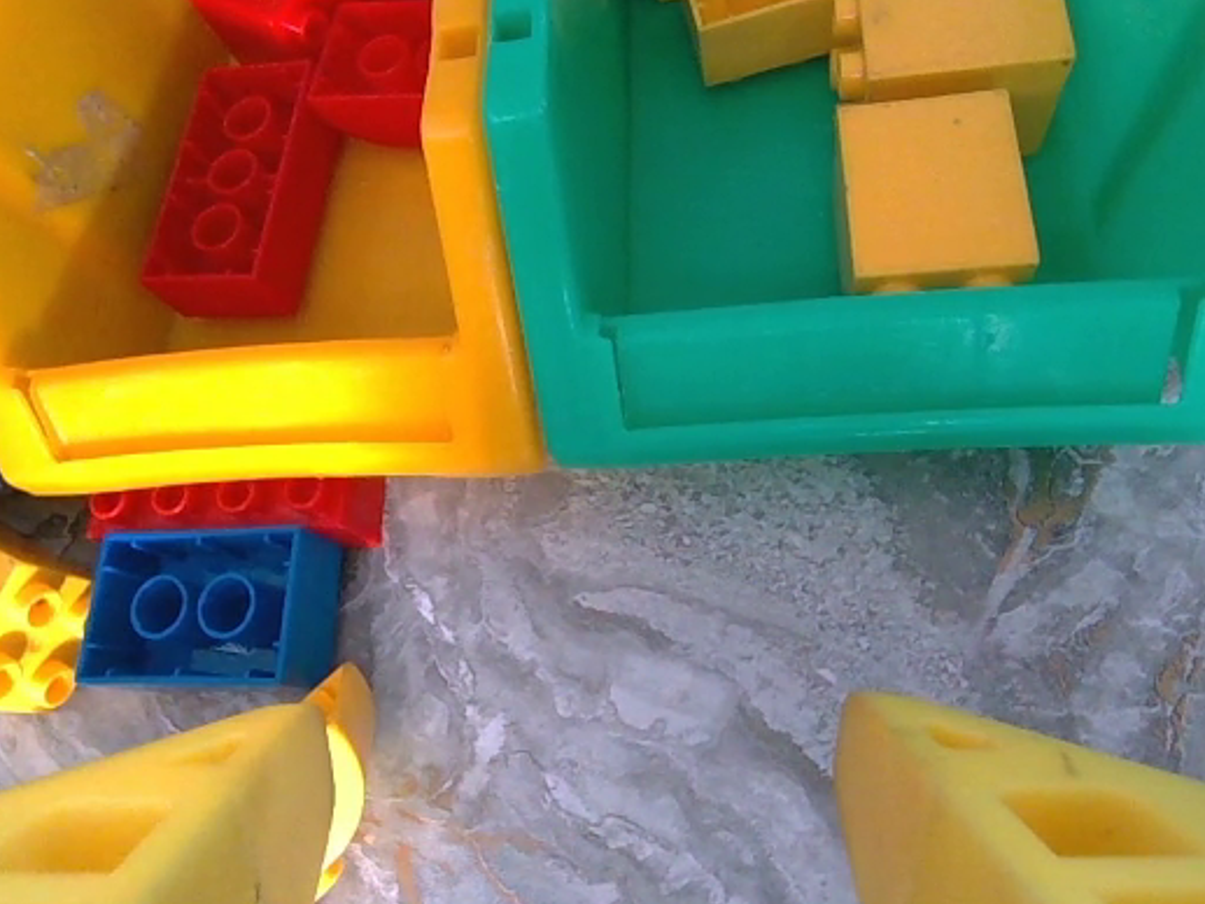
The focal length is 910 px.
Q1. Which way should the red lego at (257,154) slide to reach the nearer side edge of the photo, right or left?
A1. Left.

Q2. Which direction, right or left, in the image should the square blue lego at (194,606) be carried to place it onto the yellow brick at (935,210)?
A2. Right.

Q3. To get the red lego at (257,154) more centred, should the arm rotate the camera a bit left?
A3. Yes.

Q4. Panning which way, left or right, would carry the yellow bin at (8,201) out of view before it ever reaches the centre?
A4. Right.

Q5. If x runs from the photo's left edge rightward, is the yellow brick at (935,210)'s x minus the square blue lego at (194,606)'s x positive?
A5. Yes.

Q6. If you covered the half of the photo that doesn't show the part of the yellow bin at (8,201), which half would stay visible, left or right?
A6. Left.

